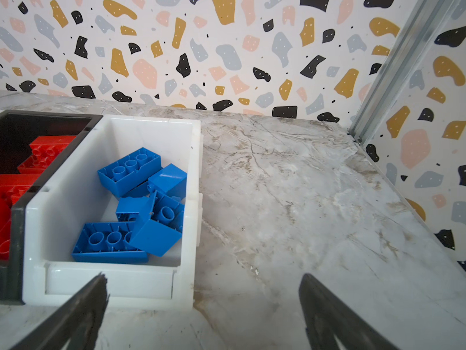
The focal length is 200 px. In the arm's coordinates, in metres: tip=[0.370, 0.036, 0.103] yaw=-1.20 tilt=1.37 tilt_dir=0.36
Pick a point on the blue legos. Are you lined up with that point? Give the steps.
Blue legos: pixel (128, 173)
Where the gripper would land, going straight down: (195, 343)
Error right in the image: about -0.081 m
Error up in the image: about 0.132 m
Image right, in the arm's axes = (cos(yaw), sin(yaw)) = (cos(-1.20), sin(-1.20)) = (0.362, -0.932)
Image up, in the arm's axes = (-sin(yaw), cos(yaw)) = (0.932, 0.362)
Move = error right * image right + error up * image up = -0.081 * (0.362, -0.932) + 0.132 * (0.932, 0.362) = (0.094, 0.123) m
Goal = tip + move = (0.370, 0.036) + (0.094, 0.123) = (0.464, 0.159) m
Length of the move = sqrt(0.094^2 + 0.123^2) = 0.155 m
Lined up (within 0.02 m)? 0.155 >= 0.02, so no
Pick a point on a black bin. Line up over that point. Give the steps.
Black bin: pixel (16, 230)
Where the gripper would land, going straight down: (195, 343)
Error right in the image: about -0.129 m
Error up in the image: about 0.043 m
Image right, in the arm's axes = (cos(yaw), sin(yaw)) = (cos(-1.20), sin(-1.20)) = (0.362, -0.932)
Image up, in the arm's axes = (-sin(yaw), cos(yaw)) = (0.932, 0.362)
Move = error right * image right + error up * image up = -0.129 * (0.362, -0.932) + 0.043 * (0.932, 0.362) = (-0.007, 0.136) m
Goal = tip + move = (0.370, 0.036) + (-0.007, 0.136) = (0.363, 0.172) m
Length of the move = sqrt((-0.007)^2 + 0.136^2) = 0.136 m
Lined up before moving (within 0.02 m)? 0.136 >= 0.02, so no
